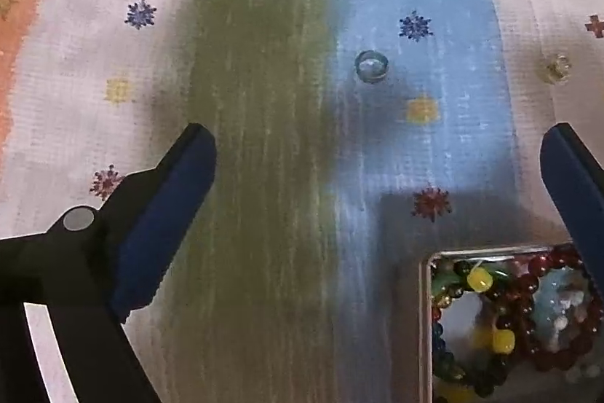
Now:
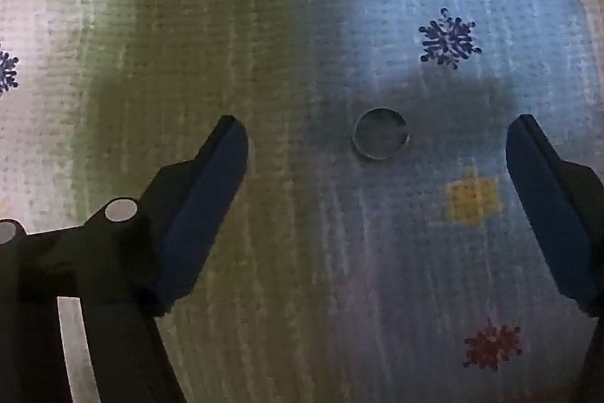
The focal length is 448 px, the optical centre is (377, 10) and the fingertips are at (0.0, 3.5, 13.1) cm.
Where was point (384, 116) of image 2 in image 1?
[375, 58]
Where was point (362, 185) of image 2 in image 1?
[360, 92]
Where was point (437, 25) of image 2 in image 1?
[409, 19]
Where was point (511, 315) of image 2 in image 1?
[444, 184]
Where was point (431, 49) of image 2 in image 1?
[405, 31]
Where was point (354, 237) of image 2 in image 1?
[353, 119]
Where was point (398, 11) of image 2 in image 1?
[388, 9]
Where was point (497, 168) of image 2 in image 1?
[438, 96]
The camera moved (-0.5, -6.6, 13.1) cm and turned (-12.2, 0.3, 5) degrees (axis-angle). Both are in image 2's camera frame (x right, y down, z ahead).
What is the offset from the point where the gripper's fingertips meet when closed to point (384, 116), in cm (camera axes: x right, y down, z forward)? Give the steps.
Match in image 1: (375, 58)
Lens distortion: small
Without the rotation = (375, 58) rotated by (12.2, -0.3, -5) degrees = (373, -38)
Disparity in y = -38 - 116 = -154 px
Pixels from centre = -38 - 10 = -48 px
Depth = (focal length * move down - pixels from centre * move ahead) / disparity = (448 * (-6.6) - (-48) * 13.1) / (-154) = (-2956.8 - (-628.8)) / (-154) = -2328 / (-154) = 15.1 cm
Right of the camera = (x - centre x) * depth / focal length = (384 - 377) * 15.1 / 448 = 0.2 cm
Down from the camera = (y - centre y) * depth / focal length = (116 - 10) * 15.1 / 448 = 3.6 cm
Offset = (right, down, depth) - fingertips = (0.2, 3.6, 15.1) - (0.0, 3.5, 13.1) = (0.2, 0.1, 2.0) cm
Would the fingertips close on that exact spot? no
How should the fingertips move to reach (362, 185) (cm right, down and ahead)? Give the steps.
Match in image 1: (360, 92)
Lens distortion: small
Without the rotation = (360, 92) rotated by (12.2, -0.3, -5) degrees = (361, -3)
Disparity in y = -3 - 185 = -188 px
Pixels from centre = -3 - 10 = -13 px
Depth = (focal length * move down - pixels from centre * move ahead) / disparity = (448 * (-6.6) - (-13) * 13.1) / (-188) = (-2956.8 - (-170.3)) / (-188) = -2786.5 / (-188) = 14.8 cm
Right of the camera ≈ -0.5 cm
Down from the camera ≈ 6.1 cm
Offset = (right, down, depth) - fingertips = (-0.5, 6.1, 14.8) - (0.0, 3.5, 13.1) = (-0.5, 2.6, 1.7) cm
Would the fingertips close on that exact spot? no
